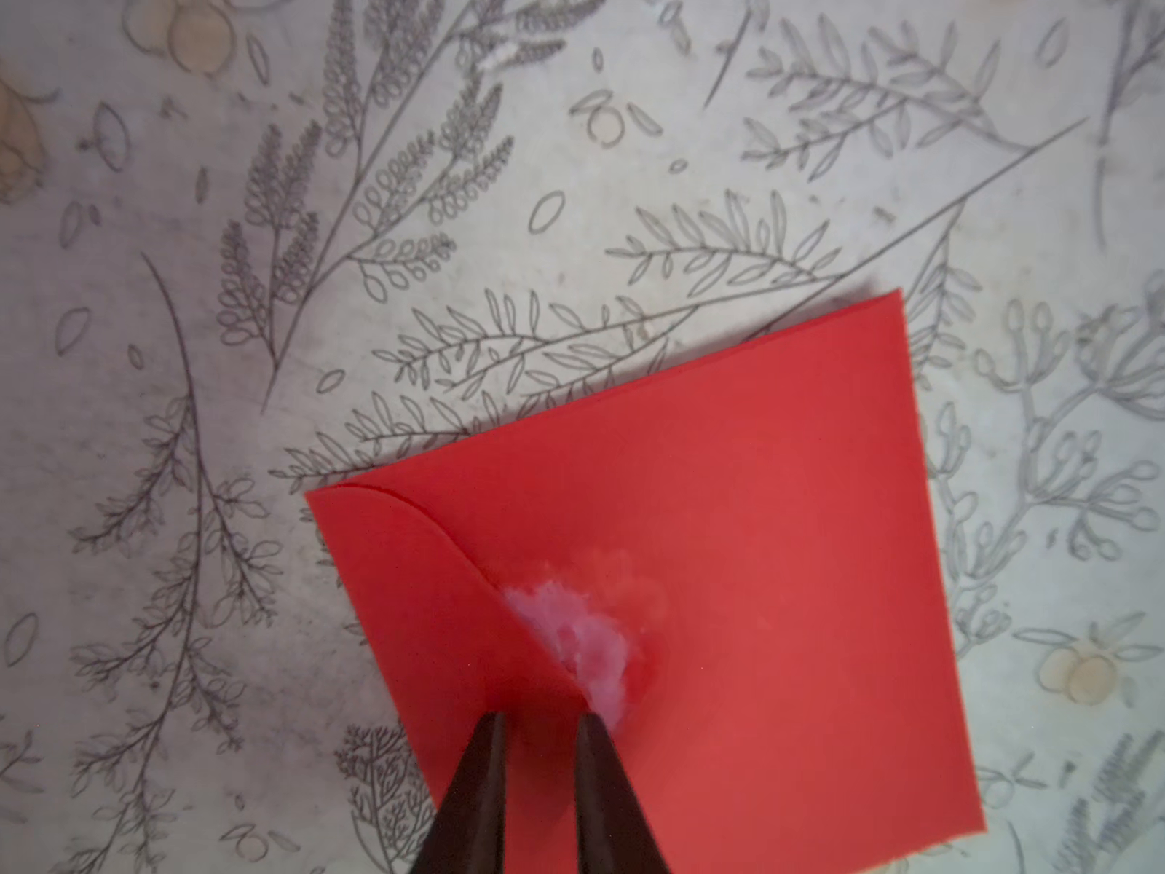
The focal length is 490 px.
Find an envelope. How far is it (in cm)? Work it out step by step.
Position in the image: (740, 529)
Endpoints: (410, 742), (939, 561)
Span in the image = √((939 − 410)² + (742 − 561)²) = 559 px
Physical span ≈ 10.6 cm
Distance from the camera = focal length × physical span ÷ span in the image = 490 × 10.6 ÷ 559 = 9.3 cm
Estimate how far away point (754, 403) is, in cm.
8.6
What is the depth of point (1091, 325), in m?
0.089
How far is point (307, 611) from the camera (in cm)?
9.0
